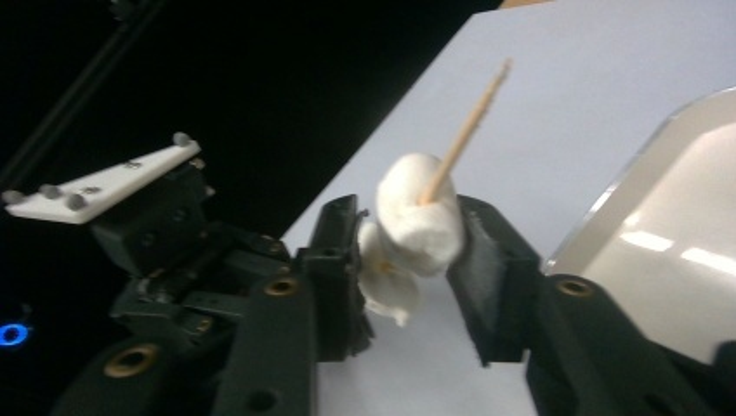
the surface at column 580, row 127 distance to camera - 10.2 inches
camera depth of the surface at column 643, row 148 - 7.8 inches
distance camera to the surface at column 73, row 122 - 32.6 inches
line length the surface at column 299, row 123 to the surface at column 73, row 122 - 19.7 inches
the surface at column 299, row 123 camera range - 39.2 inches
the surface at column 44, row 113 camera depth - 32.1 inches
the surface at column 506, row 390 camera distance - 7.6 inches
